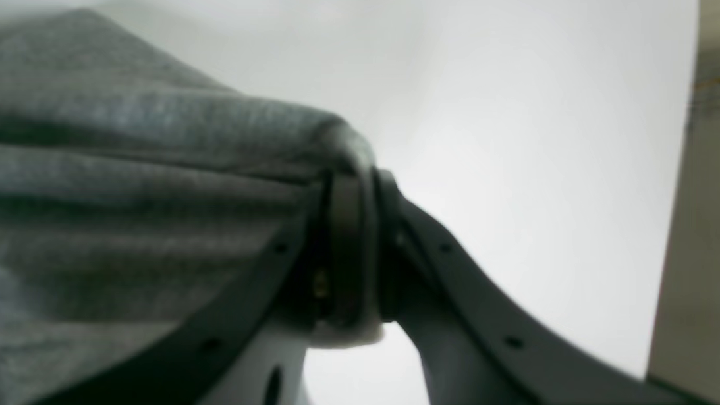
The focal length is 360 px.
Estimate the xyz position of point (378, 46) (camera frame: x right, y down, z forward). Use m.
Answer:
(0.013, -0.107, 0.251)

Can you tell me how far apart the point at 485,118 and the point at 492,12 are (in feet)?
0.258

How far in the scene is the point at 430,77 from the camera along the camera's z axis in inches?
10.33

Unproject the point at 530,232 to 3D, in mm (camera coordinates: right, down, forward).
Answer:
(142, 25, 298)

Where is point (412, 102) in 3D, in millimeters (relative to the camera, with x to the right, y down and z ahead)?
(38, -71, 259)

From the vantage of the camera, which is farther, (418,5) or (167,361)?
(418,5)

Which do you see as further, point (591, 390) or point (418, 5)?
point (418, 5)

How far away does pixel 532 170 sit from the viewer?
0.962 feet

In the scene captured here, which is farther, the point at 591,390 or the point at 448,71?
the point at 448,71

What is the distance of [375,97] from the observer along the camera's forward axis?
252 mm

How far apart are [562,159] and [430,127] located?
0.414ft

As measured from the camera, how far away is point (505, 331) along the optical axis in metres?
0.060

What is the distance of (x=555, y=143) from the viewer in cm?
29.8

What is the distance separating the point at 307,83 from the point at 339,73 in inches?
0.90

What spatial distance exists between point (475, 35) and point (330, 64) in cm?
11.5

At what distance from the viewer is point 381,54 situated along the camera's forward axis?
0.251m

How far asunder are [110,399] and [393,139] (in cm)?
22.8

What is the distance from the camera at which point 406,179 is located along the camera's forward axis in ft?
0.859

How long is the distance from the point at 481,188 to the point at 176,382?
0.262 metres

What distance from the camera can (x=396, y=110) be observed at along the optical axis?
25.6cm

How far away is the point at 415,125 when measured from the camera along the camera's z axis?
0.261 metres
